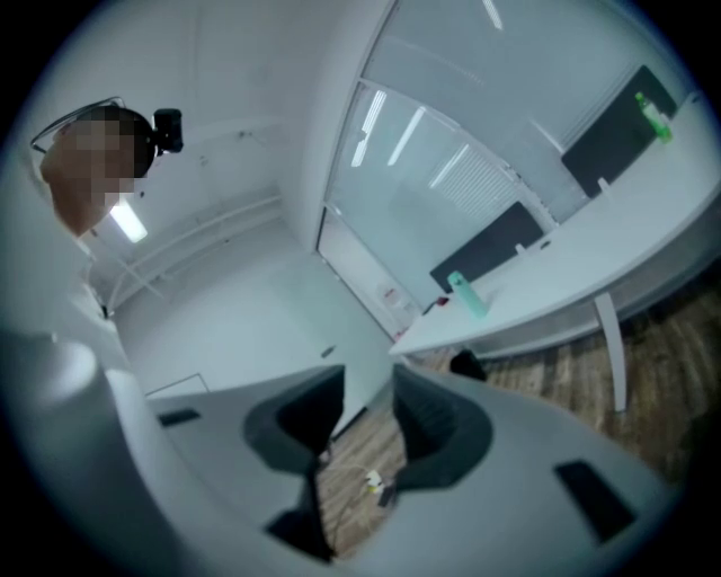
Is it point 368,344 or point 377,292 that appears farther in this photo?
point 377,292

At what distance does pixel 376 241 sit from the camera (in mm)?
1623

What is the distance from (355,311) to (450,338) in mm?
1820

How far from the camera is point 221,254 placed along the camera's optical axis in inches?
92.85

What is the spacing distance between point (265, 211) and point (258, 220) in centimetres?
20.7

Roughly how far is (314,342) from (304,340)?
0.14 meters

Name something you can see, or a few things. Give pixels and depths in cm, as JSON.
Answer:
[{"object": "teal bottle", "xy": [466, 294], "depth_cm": 64.9}]

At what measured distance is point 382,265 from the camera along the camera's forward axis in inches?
68.51

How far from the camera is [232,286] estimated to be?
2.19 m

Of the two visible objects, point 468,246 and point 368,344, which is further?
point 368,344

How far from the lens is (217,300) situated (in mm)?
2030

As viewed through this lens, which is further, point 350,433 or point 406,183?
point 350,433

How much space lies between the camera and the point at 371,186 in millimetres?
1334

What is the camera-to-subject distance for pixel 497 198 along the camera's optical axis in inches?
29.35

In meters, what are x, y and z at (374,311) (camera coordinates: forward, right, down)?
(2.947, 0.197, 0.494)

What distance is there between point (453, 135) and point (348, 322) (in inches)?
89.56

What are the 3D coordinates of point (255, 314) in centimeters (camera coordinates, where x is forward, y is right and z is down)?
(207.2, -149.0, 43.1)

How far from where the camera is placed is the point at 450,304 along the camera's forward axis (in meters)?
1.10
